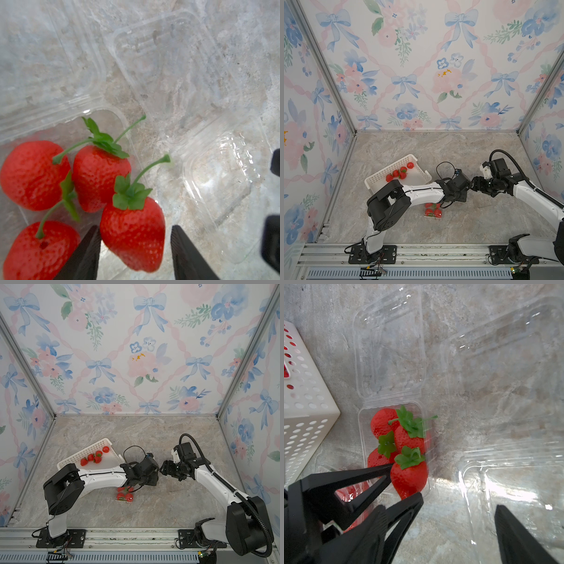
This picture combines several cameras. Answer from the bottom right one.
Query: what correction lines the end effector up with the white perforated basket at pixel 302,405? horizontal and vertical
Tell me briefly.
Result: Just 19.4 cm left and 1.3 cm up.
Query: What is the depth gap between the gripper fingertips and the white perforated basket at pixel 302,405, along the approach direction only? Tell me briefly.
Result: Estimated 13.8 cm.
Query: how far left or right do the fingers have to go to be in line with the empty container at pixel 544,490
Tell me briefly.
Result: Around 9.3 cm right.
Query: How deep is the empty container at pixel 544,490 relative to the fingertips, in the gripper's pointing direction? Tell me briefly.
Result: 4.3 cm or so.
